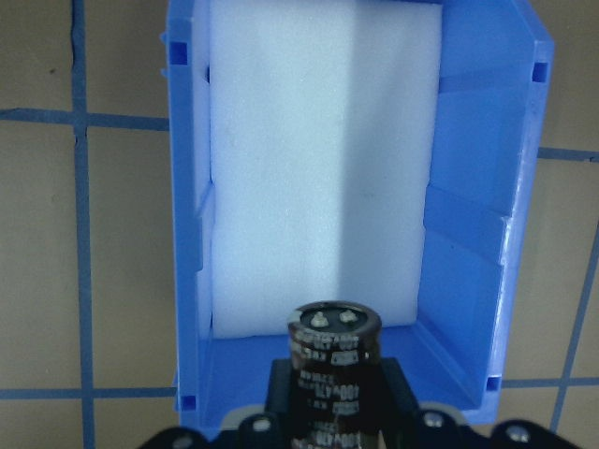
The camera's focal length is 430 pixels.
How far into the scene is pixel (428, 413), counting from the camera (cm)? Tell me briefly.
The photo places pixel (428, 413) at a depth of 11.5 cm.

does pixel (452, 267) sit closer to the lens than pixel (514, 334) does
Yes

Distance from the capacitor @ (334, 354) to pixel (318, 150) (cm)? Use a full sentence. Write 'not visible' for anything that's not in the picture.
In the real scene, pixel (318, 150) and the capacitor @ (334, 354) are separated by 24.3 cm, point to point.

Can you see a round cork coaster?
No

